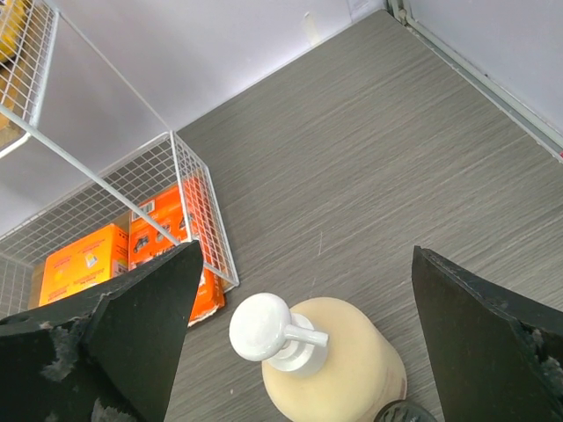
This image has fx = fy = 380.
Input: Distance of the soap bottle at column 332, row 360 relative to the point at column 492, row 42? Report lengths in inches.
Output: About 15.1 in.
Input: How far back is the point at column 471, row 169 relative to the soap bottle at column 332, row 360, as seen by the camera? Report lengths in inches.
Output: About 6.3 in.
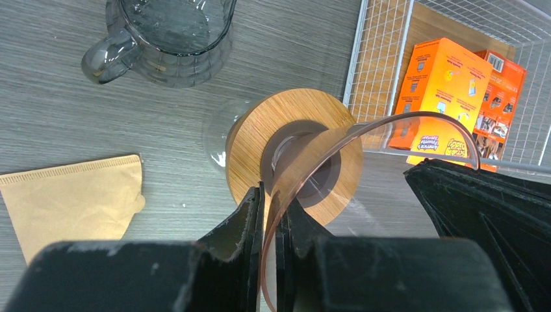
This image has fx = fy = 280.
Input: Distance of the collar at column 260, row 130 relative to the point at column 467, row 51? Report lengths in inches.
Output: About 12.4 in.
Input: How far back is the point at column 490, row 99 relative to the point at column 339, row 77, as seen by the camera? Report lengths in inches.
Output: About 2.1 in.
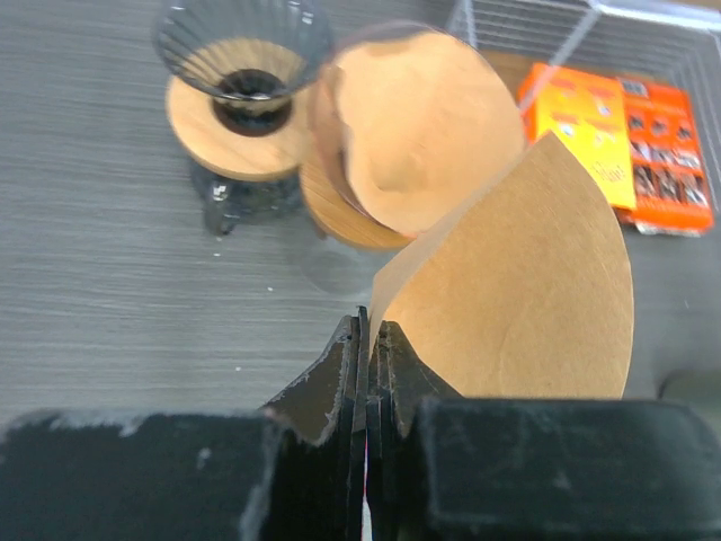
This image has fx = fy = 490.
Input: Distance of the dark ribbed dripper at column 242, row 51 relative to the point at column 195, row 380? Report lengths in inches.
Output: About 10.2 in.
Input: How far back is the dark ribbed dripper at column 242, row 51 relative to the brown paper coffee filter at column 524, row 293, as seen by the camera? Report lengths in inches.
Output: About 9.3 in.
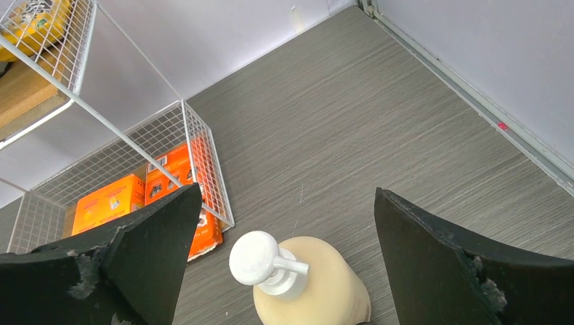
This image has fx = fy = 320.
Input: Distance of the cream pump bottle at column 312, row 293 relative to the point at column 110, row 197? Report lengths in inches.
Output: About 14.5 in.
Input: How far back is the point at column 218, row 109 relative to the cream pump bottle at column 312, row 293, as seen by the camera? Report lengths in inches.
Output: About 13.8 in.
